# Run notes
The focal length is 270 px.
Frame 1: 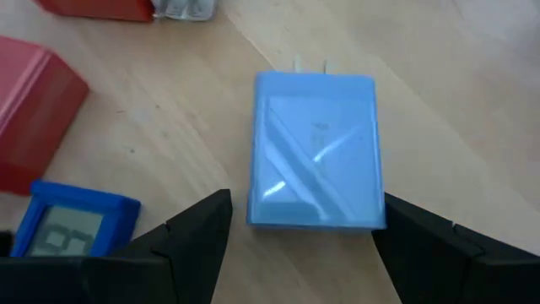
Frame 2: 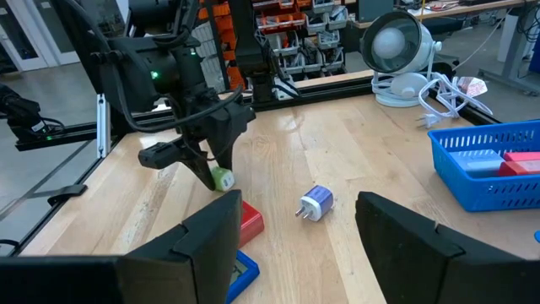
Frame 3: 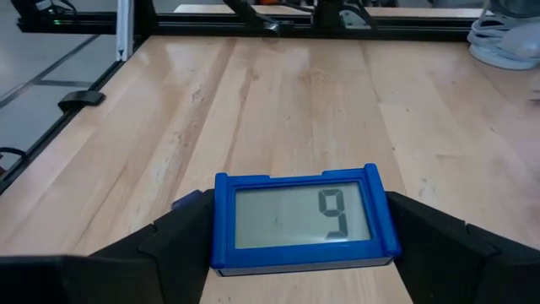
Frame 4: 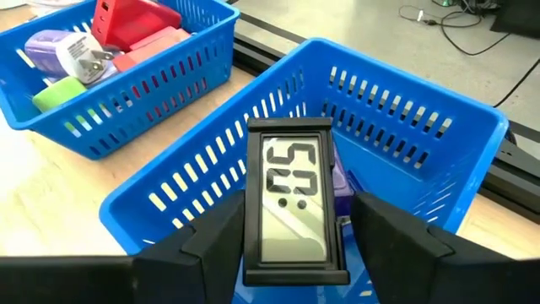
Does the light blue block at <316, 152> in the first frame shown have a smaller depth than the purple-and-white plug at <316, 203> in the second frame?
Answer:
yep
